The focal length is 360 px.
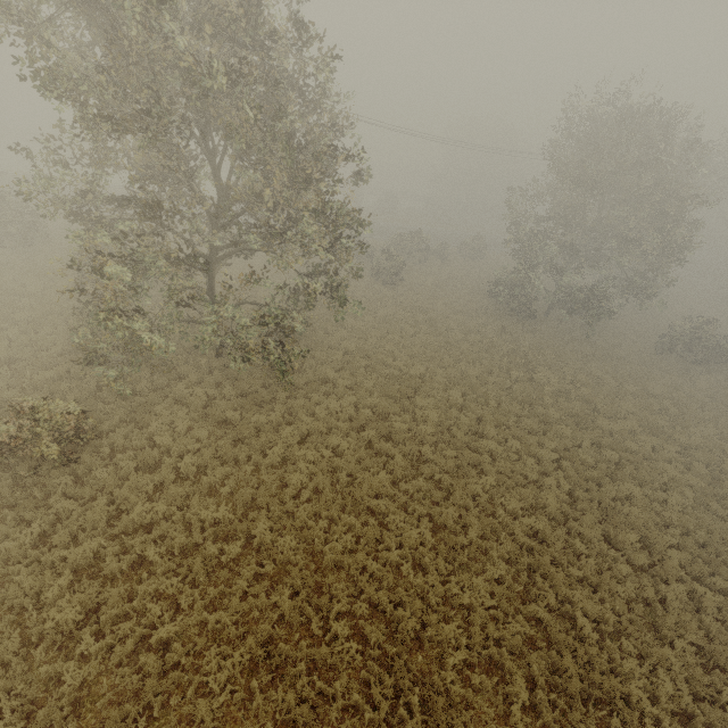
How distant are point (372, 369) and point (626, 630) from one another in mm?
12898

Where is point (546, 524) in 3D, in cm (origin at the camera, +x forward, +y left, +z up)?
(1177, -590, -520)

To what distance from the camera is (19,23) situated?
826 cm

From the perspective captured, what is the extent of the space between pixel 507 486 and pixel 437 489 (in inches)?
119

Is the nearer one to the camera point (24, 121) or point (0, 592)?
point (0, 592)

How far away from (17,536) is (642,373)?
30651mm

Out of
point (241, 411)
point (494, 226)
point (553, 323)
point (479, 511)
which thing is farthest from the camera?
point (494, 226)

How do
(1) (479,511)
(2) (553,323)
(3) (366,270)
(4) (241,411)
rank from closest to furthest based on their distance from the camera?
(1) (479,511)
(4) (241,411)
(2) (553,323)
(3) (366,270)

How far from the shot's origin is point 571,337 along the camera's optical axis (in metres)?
26.5

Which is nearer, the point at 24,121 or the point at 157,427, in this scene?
the point at 157,427

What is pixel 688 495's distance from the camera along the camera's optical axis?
1466 cm

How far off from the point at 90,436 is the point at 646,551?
1842 cm

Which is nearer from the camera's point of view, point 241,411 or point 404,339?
point 241,411

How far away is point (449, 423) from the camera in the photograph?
15828 millimetres

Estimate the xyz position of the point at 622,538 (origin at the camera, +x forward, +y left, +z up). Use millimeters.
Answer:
(11945, -8492, -5730)

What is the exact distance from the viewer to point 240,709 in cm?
737

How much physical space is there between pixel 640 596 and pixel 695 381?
2019 cm

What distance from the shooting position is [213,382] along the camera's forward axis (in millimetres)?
14977

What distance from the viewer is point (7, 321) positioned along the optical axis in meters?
16.1

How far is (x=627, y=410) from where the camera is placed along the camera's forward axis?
19.4m

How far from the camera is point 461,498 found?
491 inches

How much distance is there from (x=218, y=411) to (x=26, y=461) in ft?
17.8
